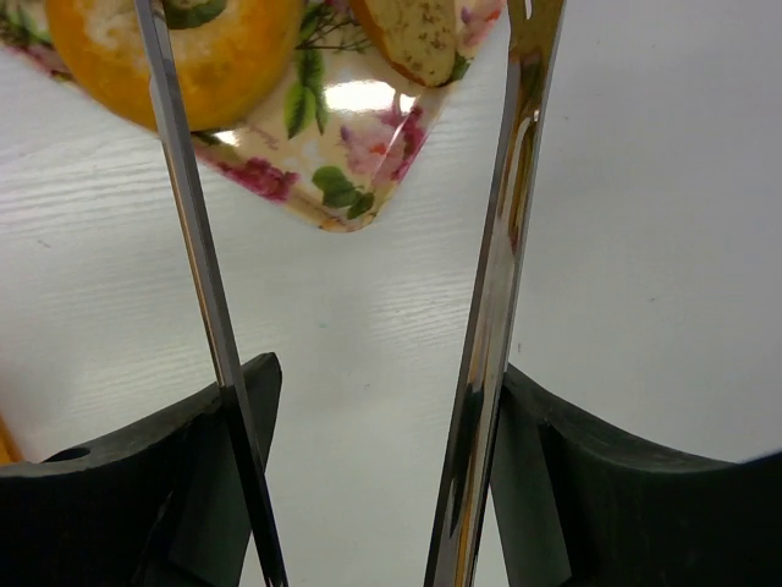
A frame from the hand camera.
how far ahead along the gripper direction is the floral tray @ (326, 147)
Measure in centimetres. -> Approx. 12.5cm.
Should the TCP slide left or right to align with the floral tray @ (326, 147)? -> Left.
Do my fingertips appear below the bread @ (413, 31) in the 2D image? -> Yes.
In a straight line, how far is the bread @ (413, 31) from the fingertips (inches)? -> Approx. 5.6in.
